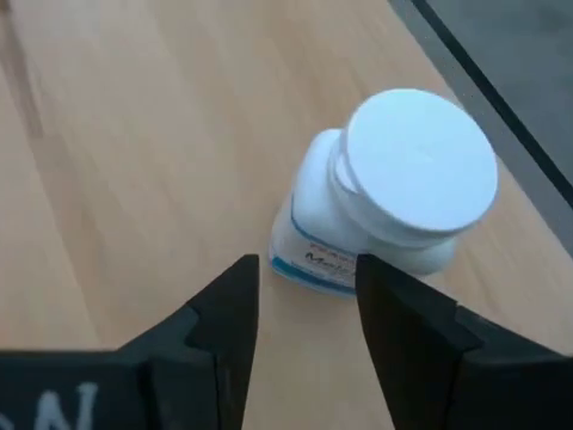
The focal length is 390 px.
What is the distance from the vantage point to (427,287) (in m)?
0.091

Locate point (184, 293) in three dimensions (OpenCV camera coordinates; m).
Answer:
(-0.039, 0.030, 0.147)

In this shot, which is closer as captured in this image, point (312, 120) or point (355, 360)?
point (355, 360)

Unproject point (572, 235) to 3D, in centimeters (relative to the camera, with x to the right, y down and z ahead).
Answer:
(100.0, 7.3, 138.3)

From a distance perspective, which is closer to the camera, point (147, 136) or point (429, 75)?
point (147, 136)

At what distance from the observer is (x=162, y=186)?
6.30 inches

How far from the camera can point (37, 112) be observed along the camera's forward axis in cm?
31.9

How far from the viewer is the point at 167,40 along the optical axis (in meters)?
0.187

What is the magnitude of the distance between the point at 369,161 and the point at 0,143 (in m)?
0.333

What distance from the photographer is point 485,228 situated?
0.595 ft

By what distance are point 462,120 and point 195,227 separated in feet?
0.340

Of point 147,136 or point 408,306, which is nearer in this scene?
point 408,306

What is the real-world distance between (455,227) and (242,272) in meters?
0.051

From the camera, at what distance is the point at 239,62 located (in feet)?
0.622

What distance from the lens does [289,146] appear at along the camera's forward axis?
0.178 meters

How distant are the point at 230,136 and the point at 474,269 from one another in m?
0.123

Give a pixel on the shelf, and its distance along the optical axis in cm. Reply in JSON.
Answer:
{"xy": [165, 143], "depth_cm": 16.7}

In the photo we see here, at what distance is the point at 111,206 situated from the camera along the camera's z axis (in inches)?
6.03

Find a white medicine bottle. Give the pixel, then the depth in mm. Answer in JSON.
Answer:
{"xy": [392, 203], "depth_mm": 87}
